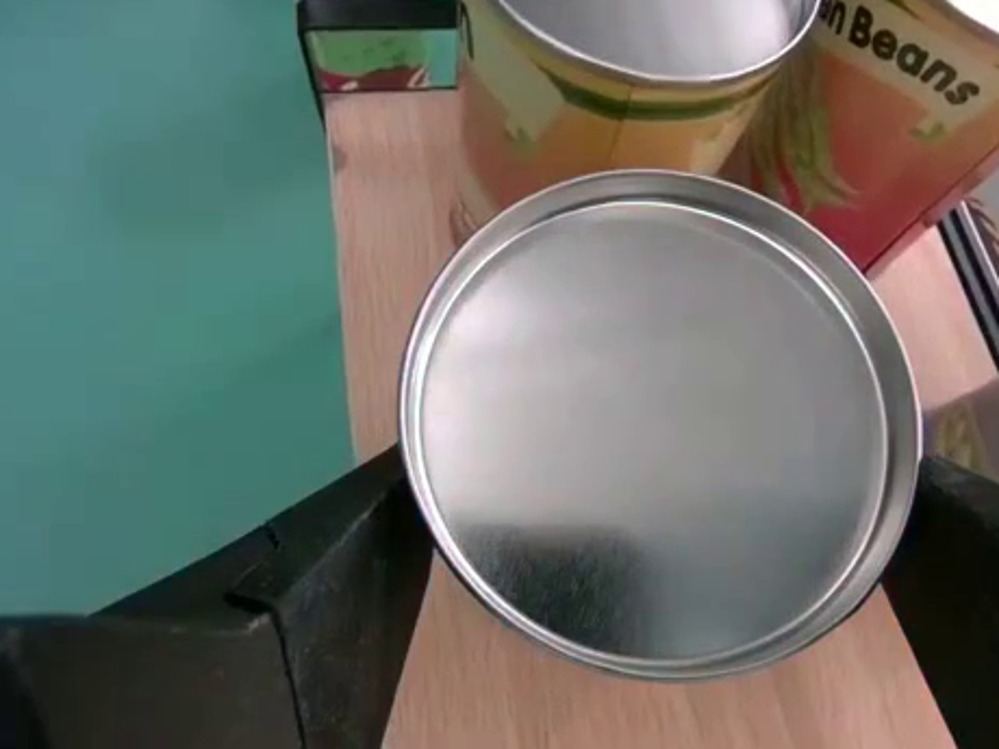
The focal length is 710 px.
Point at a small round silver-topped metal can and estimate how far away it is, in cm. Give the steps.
Position in the image: (661, 415)
Edges: (400, 425), (917, 425)
Apparent span = 917 - 400 = 517 px
Actual span ≈ 6.8 cm
Depth = focal length · actual span / apparent span = 710 · 6.8 / 517 = 9.3 cm
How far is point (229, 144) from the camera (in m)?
0.365
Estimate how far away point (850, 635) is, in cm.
18.6
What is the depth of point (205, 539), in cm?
29.5
